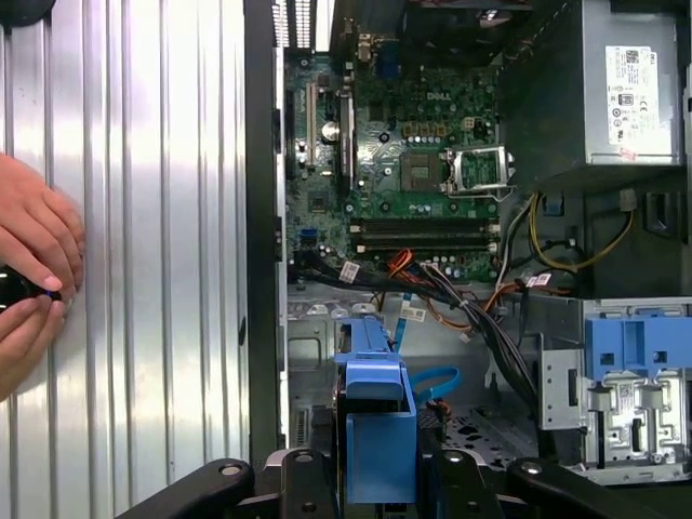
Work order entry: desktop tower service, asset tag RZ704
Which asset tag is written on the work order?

The asset tag is RZ704.

Tell me the distance from the viewpoint to the surface at x=335, y=130. I need it in millimeters. Format: JSON

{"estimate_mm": 445}

Assess if the surface at x=89, y=238 is at a larger distance from the camera than the blue carrier located at x=373, y=425. Format: JSON

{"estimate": true}

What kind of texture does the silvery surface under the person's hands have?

It has long parallel ridges and grooves running up and down.

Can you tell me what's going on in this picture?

A black and blue gripper reaches over an open desktop computer with its inner parts and cables exposed, while a person's hands hold a small dark object over a metal surface on the left.

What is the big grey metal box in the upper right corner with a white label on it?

It looks like the computer's power supply.

